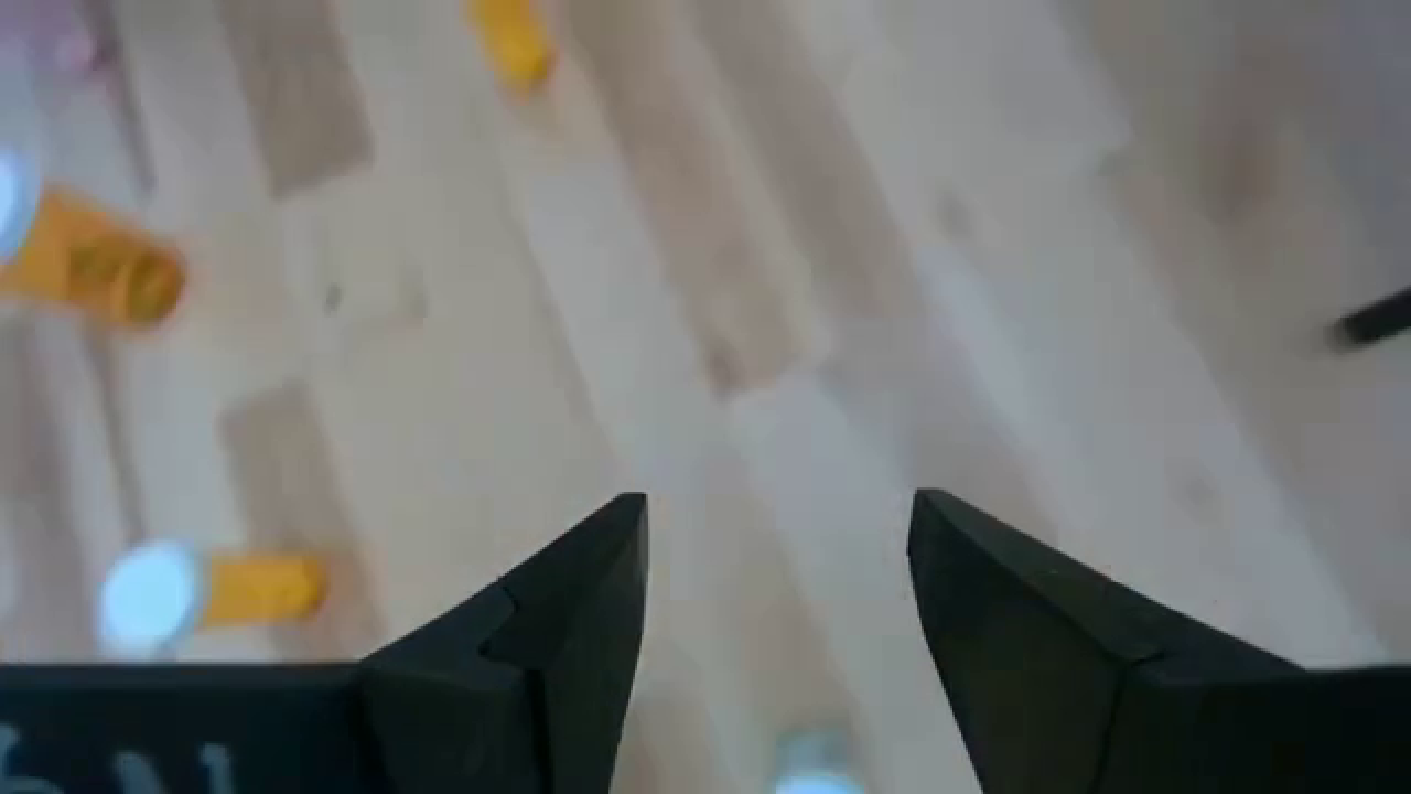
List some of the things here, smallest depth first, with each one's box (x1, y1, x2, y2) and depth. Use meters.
white bottle cap: [99, 540, 209, 657], 0.187 m
yellow plastic object: [201, 556, 326, 629], 0.209 m
white bottle cap: [0, 150, 40, 260], 0.217 m
yellow plastic object: [0, 152, 185, 329], 0.231 m

